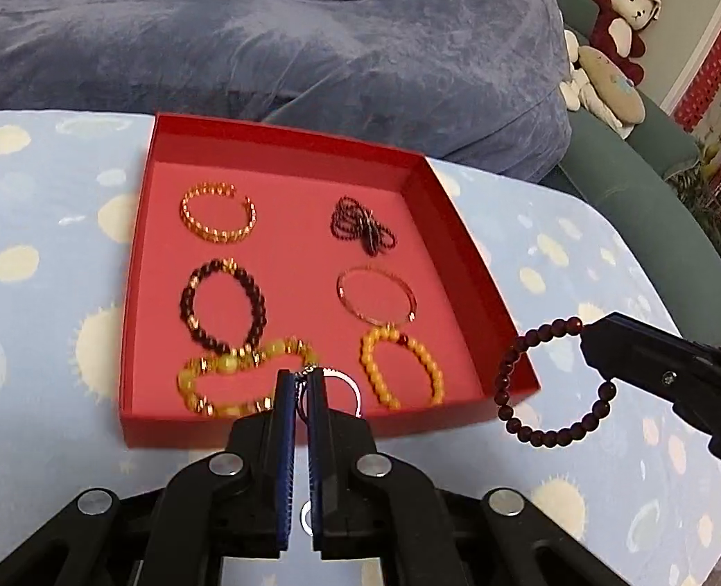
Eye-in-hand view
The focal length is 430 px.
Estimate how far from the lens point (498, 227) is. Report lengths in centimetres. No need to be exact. Around 46 centimetres.
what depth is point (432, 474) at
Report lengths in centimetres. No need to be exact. Around 25 centimetres.
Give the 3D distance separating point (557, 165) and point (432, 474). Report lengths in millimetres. Around 1179 millimetres.
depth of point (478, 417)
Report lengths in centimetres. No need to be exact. Around 26 centimetres.
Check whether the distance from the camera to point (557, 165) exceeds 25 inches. Yes.
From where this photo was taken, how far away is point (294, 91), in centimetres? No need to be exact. Around 76 centimetres.
